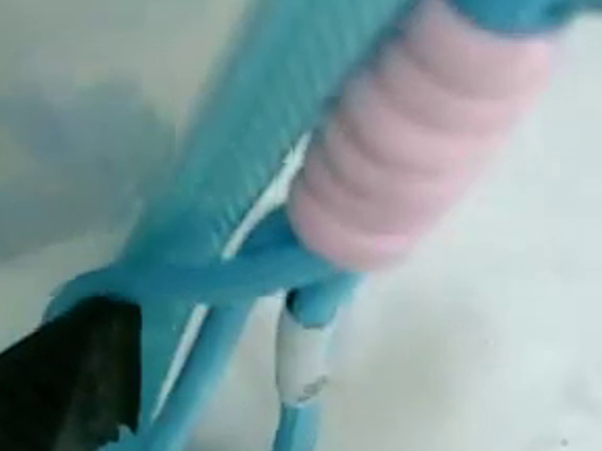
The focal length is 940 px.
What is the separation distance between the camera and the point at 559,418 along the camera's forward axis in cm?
18.8

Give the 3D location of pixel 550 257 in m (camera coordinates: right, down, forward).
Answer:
(0.053, 0.007, 0.212)

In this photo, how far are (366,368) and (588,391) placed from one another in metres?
0.043

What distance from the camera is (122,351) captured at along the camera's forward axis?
11.9 centimetres

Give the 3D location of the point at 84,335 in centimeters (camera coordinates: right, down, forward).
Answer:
(-2.6, 1.3, 11.3)

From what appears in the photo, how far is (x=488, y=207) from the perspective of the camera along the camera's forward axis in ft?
0.714

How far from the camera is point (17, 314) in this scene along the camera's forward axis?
184 mm

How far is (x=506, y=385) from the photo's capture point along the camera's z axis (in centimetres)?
19.1

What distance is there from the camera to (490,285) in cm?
20.5

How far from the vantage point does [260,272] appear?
0.390ft

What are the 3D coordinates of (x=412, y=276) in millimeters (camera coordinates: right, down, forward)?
(23, 11, 203)

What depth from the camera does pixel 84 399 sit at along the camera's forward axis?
108 millimetres

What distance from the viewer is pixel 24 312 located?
185mm
